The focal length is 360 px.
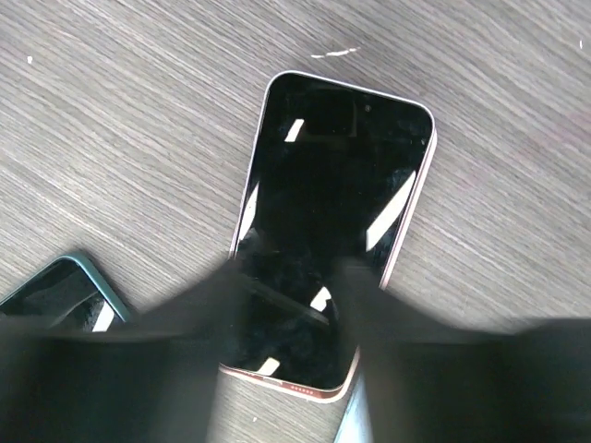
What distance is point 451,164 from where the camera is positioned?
179 mm

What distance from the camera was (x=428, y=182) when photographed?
182 mm

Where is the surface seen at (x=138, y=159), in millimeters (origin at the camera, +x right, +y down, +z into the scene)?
(-86, -33, 194)

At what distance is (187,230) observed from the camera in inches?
7.87

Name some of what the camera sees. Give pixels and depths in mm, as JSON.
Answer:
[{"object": "wood-grain bench", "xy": [130, 111], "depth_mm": 189}, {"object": "pink phone", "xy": [333, 185], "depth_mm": 167}, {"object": "dark phone", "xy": [50, 291], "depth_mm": 206}]

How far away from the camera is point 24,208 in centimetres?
20.7

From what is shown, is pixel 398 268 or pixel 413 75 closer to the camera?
pixel 413 75

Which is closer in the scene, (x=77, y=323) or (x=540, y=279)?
(x=540, y=279)

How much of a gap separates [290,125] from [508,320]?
0.508 feet

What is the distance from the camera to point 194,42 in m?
0.179

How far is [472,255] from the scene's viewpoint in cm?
18.8

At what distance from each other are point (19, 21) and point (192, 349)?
0.738ft

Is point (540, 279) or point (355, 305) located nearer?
point (355, 305)

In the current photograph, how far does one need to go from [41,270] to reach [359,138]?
0.190 m

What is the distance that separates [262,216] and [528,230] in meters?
0.135

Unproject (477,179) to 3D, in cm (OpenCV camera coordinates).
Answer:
(9.0, -2.1, 17.9)

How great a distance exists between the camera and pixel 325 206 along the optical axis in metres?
0.171

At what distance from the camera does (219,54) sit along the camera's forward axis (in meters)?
0.179
